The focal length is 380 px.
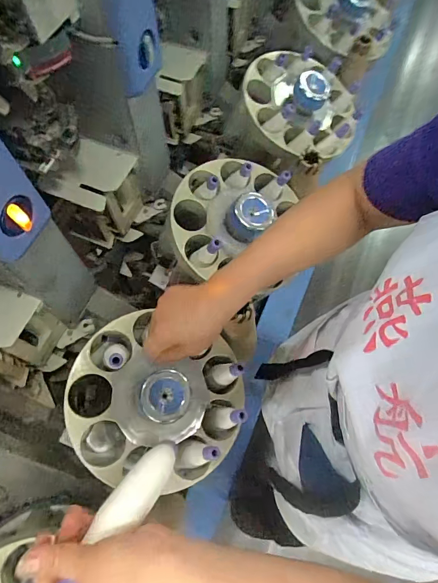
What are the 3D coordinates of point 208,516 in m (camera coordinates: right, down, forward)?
(-0.032, 0.699, 1.170)

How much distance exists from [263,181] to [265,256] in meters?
0.337

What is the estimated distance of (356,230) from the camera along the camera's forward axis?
41.9 centimetres

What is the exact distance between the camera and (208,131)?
1.000 m

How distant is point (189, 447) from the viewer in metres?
0.551

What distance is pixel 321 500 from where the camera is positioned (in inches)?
17.25

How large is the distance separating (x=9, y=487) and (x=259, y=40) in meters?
1.302

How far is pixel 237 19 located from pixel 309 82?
1.438 feet

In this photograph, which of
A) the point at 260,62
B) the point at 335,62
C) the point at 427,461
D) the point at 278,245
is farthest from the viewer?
the point at 335,62

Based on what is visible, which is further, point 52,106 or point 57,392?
point 57,392

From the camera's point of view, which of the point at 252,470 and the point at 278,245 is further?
the point at 252,470

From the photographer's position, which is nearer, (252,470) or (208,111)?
(208,111)

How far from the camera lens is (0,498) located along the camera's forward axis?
634mm

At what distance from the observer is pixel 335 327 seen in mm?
483

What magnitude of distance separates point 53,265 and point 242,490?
0.953 metres

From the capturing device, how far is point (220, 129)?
101.7 cm

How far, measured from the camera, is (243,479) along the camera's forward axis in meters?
1.228

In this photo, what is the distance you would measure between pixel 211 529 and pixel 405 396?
112.5 cm

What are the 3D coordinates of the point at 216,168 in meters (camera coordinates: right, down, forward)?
(-0.005, -0.220, 0.672)

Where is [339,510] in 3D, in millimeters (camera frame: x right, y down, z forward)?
(136, 247, 424)

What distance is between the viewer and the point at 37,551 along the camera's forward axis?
28.7 cm

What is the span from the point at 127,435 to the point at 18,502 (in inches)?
11.88

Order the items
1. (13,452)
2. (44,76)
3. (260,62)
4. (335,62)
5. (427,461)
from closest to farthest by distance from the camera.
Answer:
1. (427,461)
2. (44,76)
3. (13,452)
4. (260,62)
5. (335,62)
